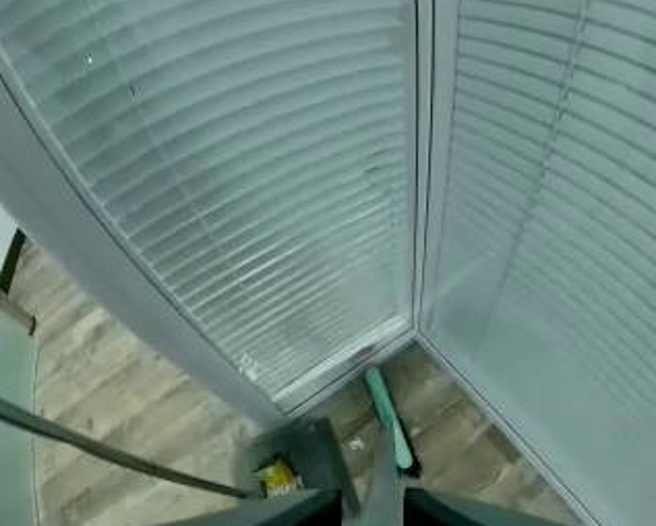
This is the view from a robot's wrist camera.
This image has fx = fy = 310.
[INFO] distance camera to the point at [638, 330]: 25.3 centimetres.
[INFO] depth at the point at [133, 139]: 29.0 centimetres.
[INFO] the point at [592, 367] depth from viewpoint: 33.2 centimetres.
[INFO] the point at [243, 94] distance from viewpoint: 32.3 centimetres.
